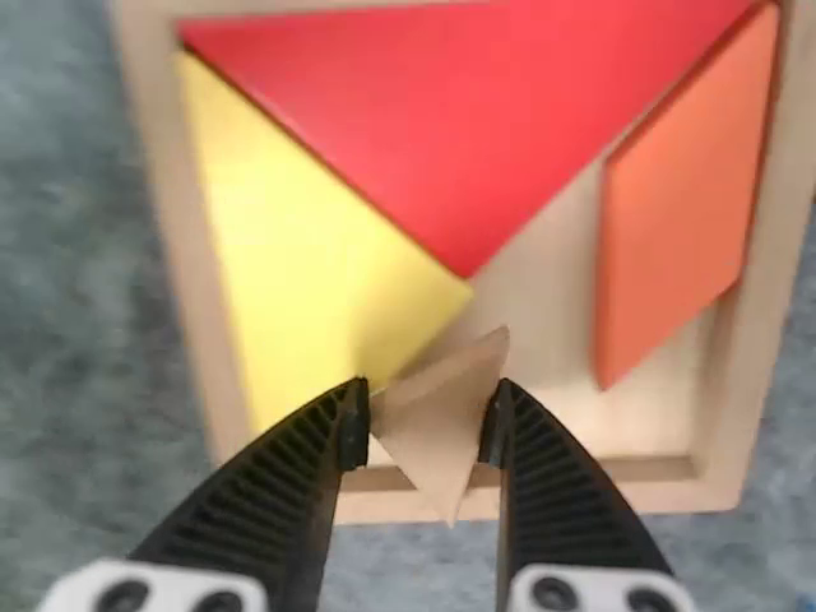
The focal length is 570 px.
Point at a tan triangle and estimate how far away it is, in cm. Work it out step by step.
Position in the image: (406, 423)
Endpoints: (376, 396), (481, 427)
Size in the image = √((481 - 376)² + (427 - 396)²) = 109 px
Actual size ≈ 2.3 cm
Distance from the camera = focal length · actual size / size in the image = 570 · 2.3 / 109 = 12.0 cm
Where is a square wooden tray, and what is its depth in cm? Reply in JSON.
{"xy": [672, 434], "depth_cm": 14.0}
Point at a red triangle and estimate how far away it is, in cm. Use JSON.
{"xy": [457, 114], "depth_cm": 10.5}
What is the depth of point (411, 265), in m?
0.116
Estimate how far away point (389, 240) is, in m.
0.114
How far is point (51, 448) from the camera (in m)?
0.152
